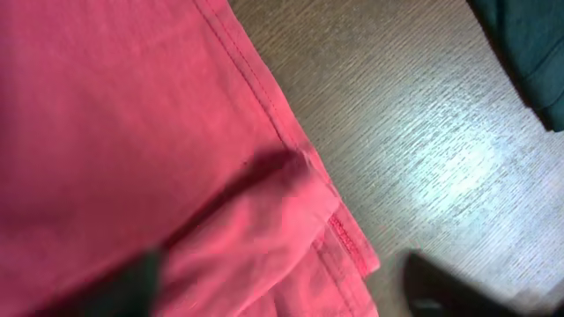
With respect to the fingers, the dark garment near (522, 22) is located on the right.
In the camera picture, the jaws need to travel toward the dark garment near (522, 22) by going up.
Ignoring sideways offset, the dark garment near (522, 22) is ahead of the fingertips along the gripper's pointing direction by 123 mm.
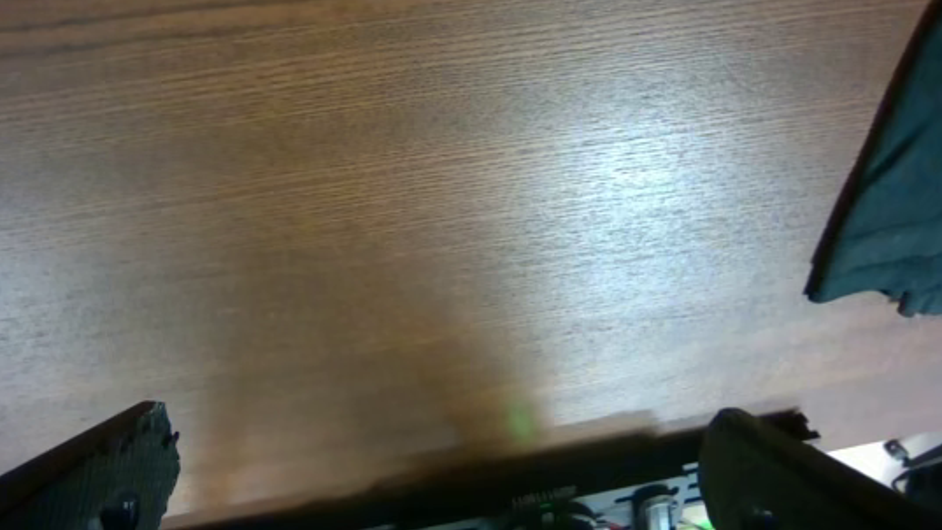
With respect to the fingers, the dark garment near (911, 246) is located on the right.
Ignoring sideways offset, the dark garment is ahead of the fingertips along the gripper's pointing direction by 212 mm.
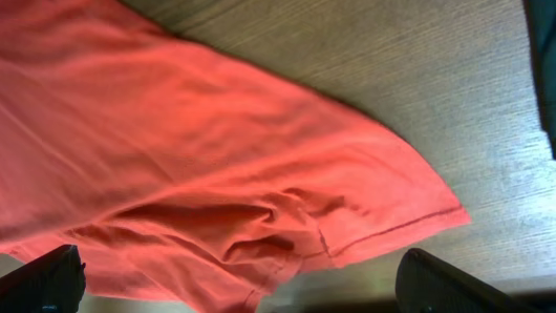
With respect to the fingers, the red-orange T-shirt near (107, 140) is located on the left.
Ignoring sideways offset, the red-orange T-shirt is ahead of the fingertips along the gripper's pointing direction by 249 mm.
